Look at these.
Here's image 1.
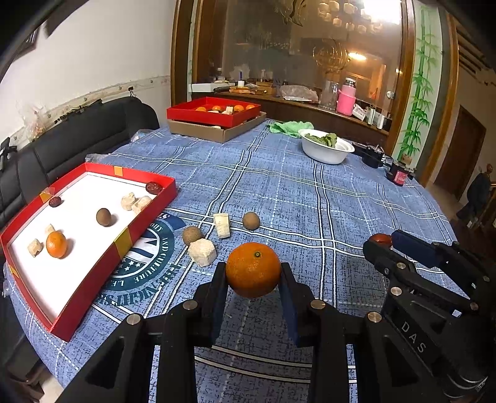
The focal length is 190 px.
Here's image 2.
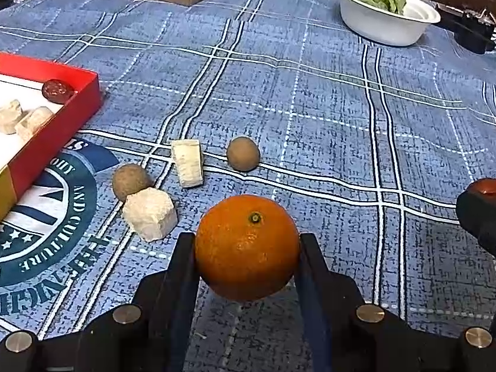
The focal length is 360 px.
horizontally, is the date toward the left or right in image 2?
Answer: right
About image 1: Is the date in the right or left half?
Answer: right
